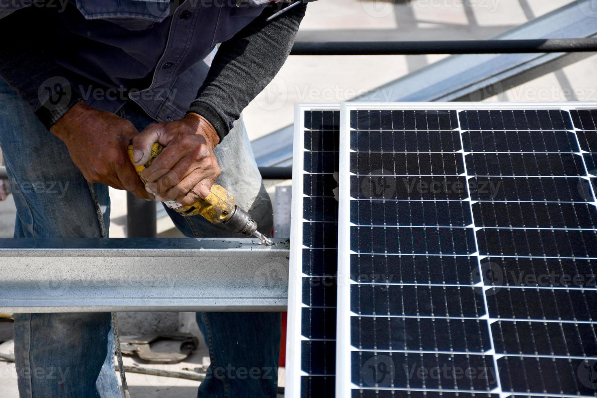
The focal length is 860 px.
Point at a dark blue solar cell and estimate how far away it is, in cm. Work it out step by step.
Location: (422, 371)
Endpoints: (352, 368), (495, 373)
Apparent size = sqrt((495 - 352)^2 + (373 - 368)^2) = 143 px
Actual size: about 16.7 cm
Depth = focal length * actual size / apparent size = 860 * 16.7 / 143 = 100.4 cm
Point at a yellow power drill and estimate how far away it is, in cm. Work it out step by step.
Location: (209, 204)
Endpoints: (128, 154), (273, 243)
Apparent size = sqrt((273 - 128)^2 + (243 - 154)^2) = 170 px
Actual size: about 24.1 cm
Depth = focal length * actual size / apparent size = 860 * 24.1 / 170 = 121.9 cm
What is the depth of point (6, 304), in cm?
114.4
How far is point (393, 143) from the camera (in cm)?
120.2
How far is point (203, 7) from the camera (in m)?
1.277
